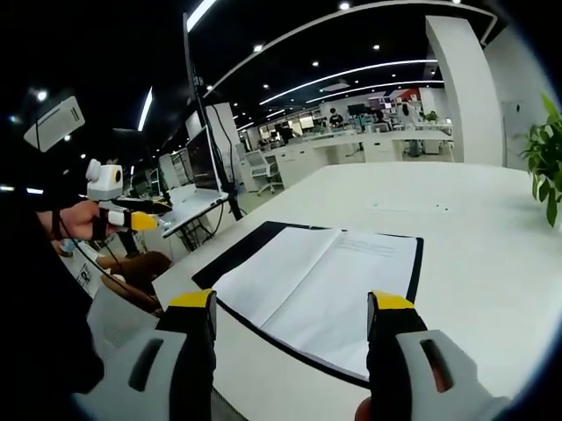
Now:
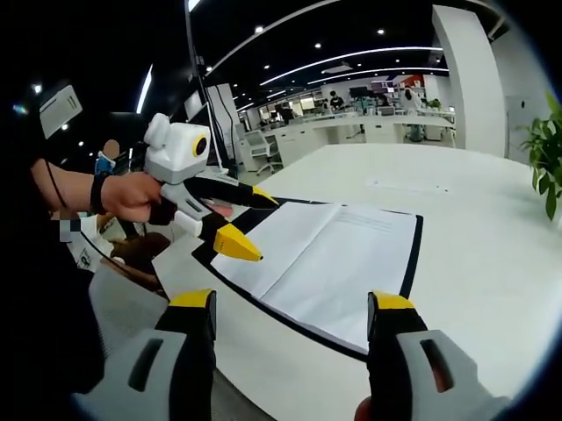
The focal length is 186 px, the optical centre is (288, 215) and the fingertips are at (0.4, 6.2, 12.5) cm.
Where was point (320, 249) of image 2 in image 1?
[319, 277]
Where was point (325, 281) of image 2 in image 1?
[325, 310]
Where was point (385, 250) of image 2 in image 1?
[385, 275]
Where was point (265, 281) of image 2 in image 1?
[265, 310]
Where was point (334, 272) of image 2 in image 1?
[333, 300]
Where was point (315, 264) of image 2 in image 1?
[315, 292]
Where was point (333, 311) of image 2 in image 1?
[332, 340]
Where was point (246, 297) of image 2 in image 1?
[246, 325]
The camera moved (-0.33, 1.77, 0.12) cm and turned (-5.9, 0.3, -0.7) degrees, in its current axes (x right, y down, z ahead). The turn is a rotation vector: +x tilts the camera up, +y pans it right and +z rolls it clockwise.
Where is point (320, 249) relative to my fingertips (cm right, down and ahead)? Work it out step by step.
Same point in image 1: (319, 277)
Lens distortion: small
Corrected for the turn = (319, 277) rotated by (5.9, -0.3, 0.7) degrees = (317, 257)
Shift in y = 257 - 249 = 8 px, too small to triangulate
Depth ≈ 33.4 cm
Right of the camera ≈ 5.8 cm
Down from the camera ≈ 6.3 cm
From the fingertips = (right, down, depth) - fingertips = (5.8, 6.3, 33.4) - (0.4, 6.2, 12.5) = (5.4, 0.1, 20.9) cm
If I closed now, would that point be between the fingertips? no
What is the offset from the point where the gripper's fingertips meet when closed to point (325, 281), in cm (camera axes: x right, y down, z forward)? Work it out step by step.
Same point in image 1: (325, 310)
Lens distortion: too large to triangulate
Depth ≈ 26.6 cm
Right of the camera ≈ 5.6 cm
Down from the camera ≈ 10.2 cm
From the fingertips = (right, down, depth) - fingertips = (5.6, 10.2, 26.6) - (0.4, 6.2, 12.5) = (5.2, 4.0, 14.1) cm
If I closed now, would that point be between the fingertips? no
